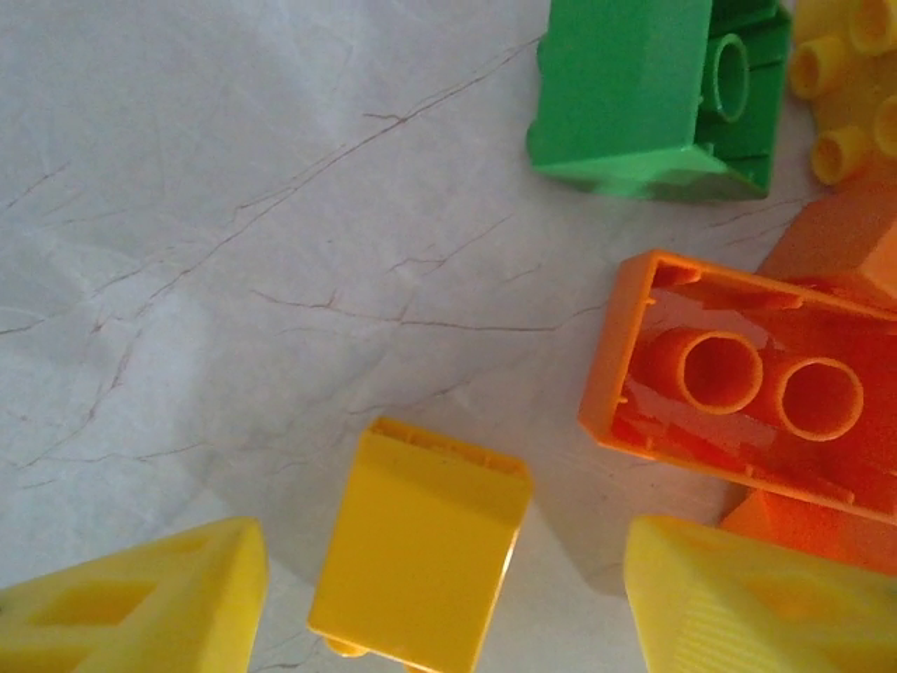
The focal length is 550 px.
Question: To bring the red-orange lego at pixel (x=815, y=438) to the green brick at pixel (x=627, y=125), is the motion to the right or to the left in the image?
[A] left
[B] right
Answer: [A]

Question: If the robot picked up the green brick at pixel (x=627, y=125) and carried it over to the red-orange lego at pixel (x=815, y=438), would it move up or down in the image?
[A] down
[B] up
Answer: [A]

